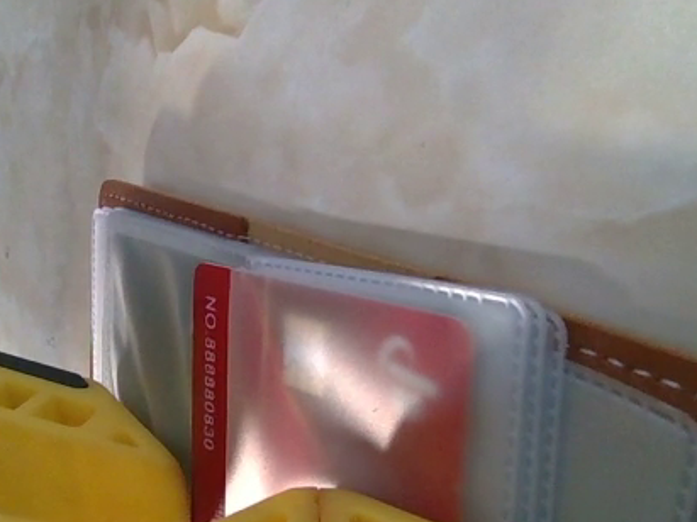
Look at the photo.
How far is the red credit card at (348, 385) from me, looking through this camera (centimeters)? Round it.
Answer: It's roughly 9 centimeters from the lens.
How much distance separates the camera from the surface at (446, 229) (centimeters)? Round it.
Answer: Around 9 centimeters.
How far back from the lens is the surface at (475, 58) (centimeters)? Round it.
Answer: Estimated at 9 centimeters.
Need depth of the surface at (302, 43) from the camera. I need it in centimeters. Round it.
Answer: I'd say 11 centimeters.
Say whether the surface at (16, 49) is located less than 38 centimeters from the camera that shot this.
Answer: Yes
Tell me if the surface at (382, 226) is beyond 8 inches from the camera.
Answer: No
